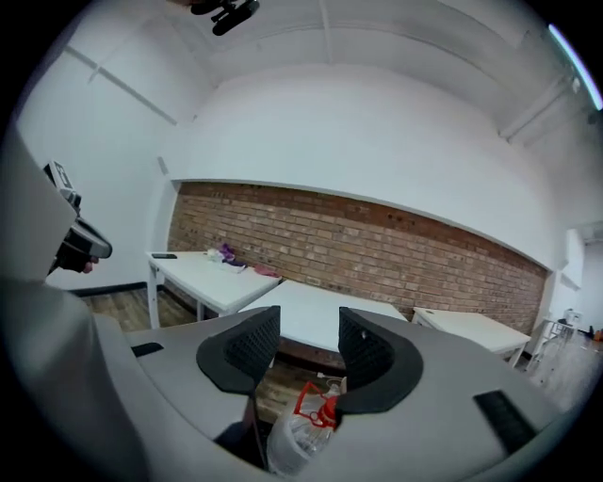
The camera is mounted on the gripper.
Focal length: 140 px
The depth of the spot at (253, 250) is 111.5 cm.
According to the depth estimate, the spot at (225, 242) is 117.4 cm from the camera.
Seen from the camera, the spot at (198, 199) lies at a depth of 128.5 cm.
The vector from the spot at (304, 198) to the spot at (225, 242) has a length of 80.0 cm.
